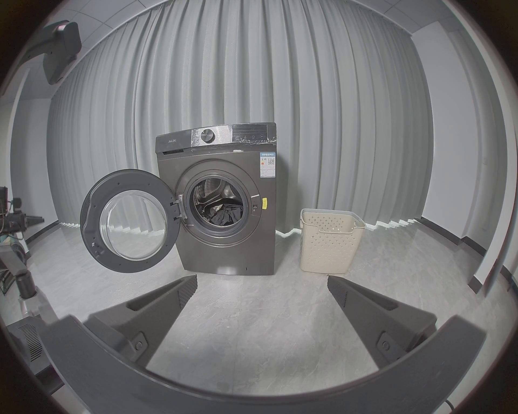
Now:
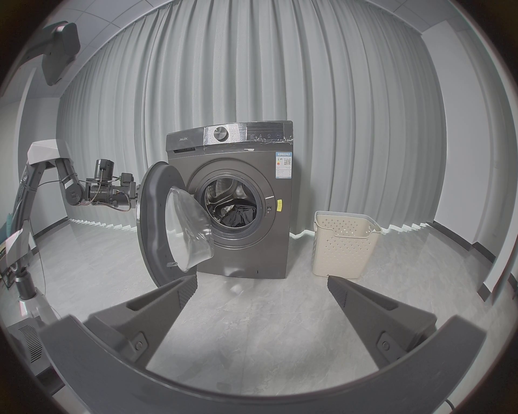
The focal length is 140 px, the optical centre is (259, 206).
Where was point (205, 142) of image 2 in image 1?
[192, 144]
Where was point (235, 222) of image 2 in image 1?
[223, 221]
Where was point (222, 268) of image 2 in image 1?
[212, 266]
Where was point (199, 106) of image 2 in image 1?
[188, 108]
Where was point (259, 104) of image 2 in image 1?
[247, 106]
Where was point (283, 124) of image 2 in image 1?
[266, 126]
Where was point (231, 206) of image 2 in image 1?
[220, 206]
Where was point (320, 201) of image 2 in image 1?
[307, 199]
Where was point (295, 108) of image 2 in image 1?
[282, 110]
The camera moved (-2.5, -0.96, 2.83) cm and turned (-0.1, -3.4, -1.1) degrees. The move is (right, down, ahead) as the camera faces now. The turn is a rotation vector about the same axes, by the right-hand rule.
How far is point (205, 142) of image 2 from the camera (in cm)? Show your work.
In image 1: (192, 144)
Lens distortion: too large to triangulate
Depth ≈ 54.3 cm
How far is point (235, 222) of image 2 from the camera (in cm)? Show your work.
In image 1: (223, 221)
Lens distortion: small
Corrected for the turn = (223, 221) rotated by (0.1, 3.4, 1.1) degrees = (231, 220)
Parallax in x = 231 - 235 = -4 px, too small to triangulate
Depth ≈ 80.1 cm
